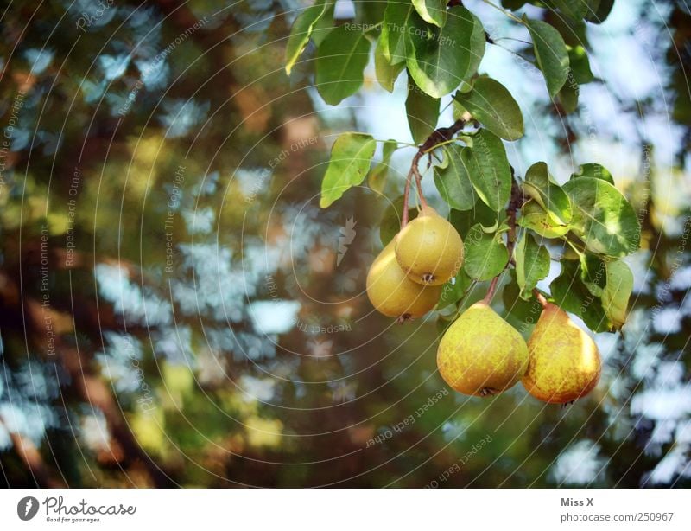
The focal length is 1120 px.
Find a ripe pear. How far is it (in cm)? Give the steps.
Pixel: (561, 359)
Edge pixels: (554, 304), (566, 402)
Size in pixels = √((566 − 554)² + (402 − 304)²) = 99 px
Real size ≈ 7.0 cm
Depth = focal length × real size ÷ size in pixels = 1120 × 7.0 ÷ 99 = 79.2 cm
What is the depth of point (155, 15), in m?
1.118
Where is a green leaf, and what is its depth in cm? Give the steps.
Pixel: (445, 51)
Edge pixels: (417, 85), (474, 15)
Size in pixels = √((474 − 417)² + (85 − 15)²) = 90 px
Real size ≈ 6.7 cm
Depth = focal length × real size ÷ size in pixels = 1120 × 6.7 ÷ 90 = 83.4 cm
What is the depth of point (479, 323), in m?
0.776
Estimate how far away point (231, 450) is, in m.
1.131
